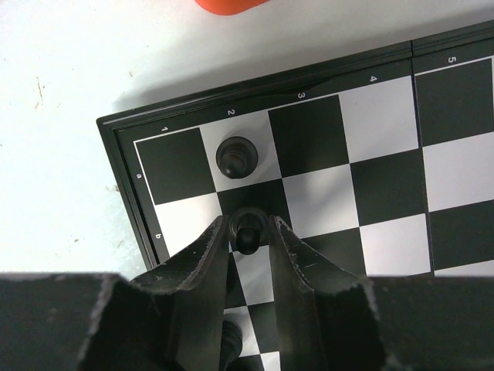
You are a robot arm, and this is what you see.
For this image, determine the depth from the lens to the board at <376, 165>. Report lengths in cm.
Approximately 15 cm
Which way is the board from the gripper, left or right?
Right
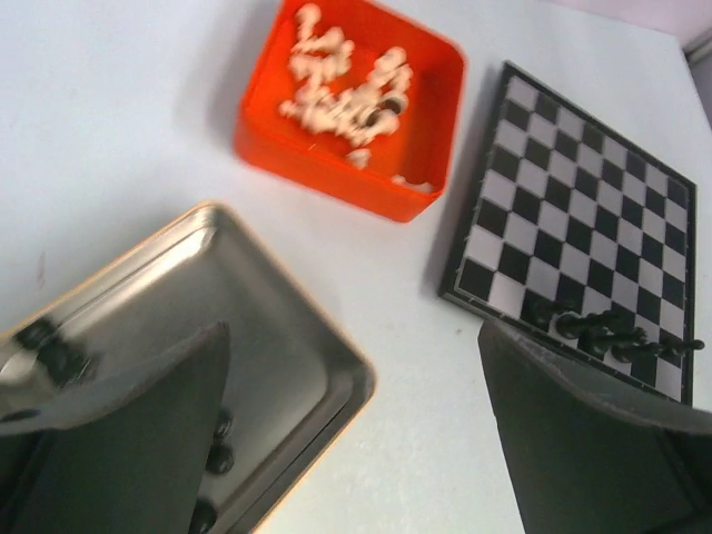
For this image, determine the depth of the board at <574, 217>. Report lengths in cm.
Approximately 47 cm
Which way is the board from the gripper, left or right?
Right
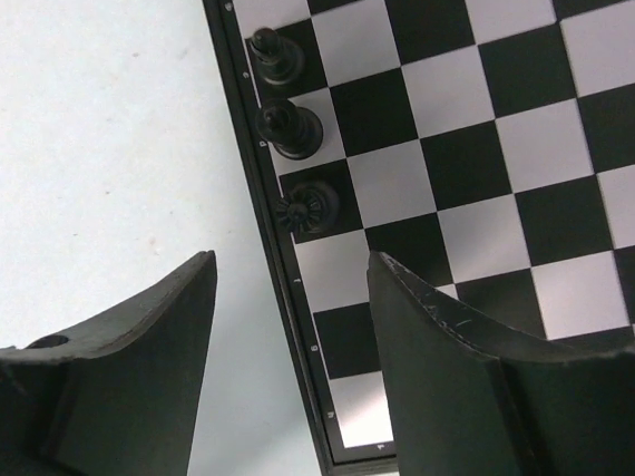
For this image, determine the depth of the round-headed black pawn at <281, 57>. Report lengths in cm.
Approximately 19 cm
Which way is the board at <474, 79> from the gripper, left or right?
Right
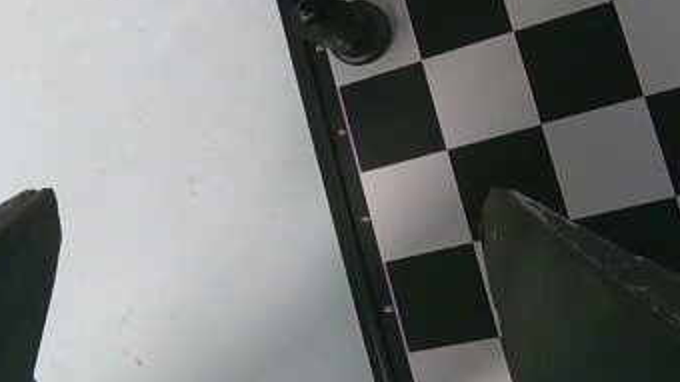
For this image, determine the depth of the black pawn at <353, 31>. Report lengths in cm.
Approximately 28 cm
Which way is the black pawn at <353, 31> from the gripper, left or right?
Right
